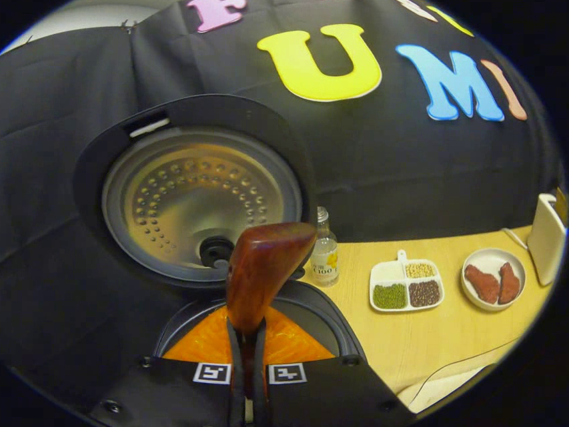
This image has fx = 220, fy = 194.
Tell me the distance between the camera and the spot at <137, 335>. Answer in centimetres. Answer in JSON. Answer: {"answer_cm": 54.2}
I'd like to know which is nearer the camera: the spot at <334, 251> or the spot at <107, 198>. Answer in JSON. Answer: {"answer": "spot at <107, 198>"}
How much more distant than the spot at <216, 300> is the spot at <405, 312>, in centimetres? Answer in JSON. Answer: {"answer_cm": 8.1}
